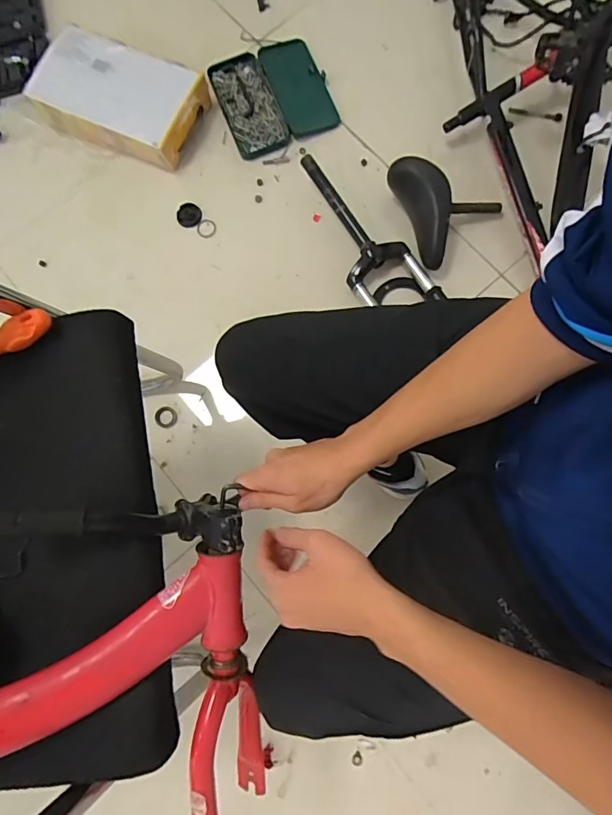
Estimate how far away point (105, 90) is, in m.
0.979
